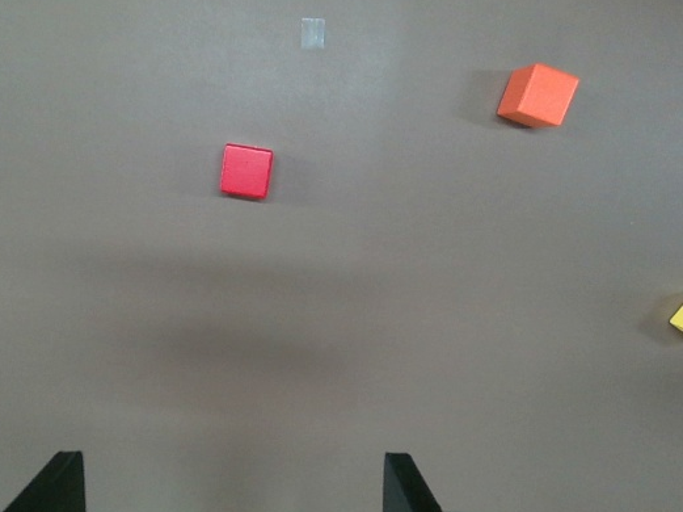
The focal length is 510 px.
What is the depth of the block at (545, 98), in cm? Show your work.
True size ≈ 6.5 cm
Opposite edges: (507, 84), (568, 107)
Size in pixels = sqrt((568 - 507)^2 + (107 - 84)^2) = 65 px
Distance = focal length * true size / size in pixels = 510 * 6.5 / 65 = 51.0 cm
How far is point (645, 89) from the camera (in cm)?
55.5
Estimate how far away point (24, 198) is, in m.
0.566
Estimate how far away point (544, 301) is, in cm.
61.2
